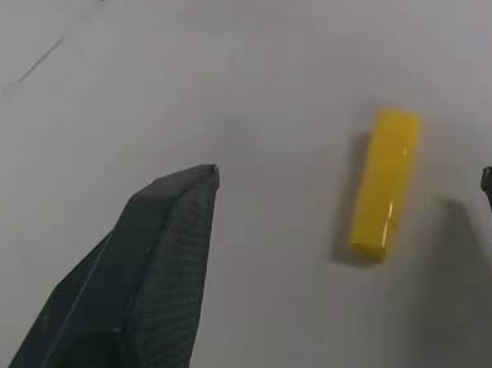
At its longest, the cap measures roughly 1.4 in.
The breadth of the cap is about 0.4 in.
